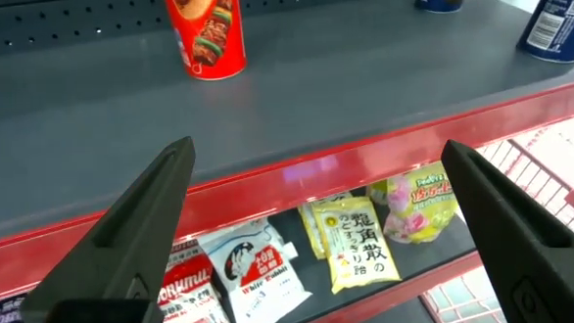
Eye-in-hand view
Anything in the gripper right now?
No, the two dark fingers are apart with nothing held between them.
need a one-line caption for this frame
An open gripper in front of a grey store shelf with red edging, with colourful packets on the shelf below.
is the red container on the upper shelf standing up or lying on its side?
standing upright
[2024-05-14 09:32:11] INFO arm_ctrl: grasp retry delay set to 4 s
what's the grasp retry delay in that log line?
4 s
I'd like to know the distance between the surface at column 319, row 91 and the snack packets @ column 355, row 242. (in centimeters)
Approximately 40.4 cm
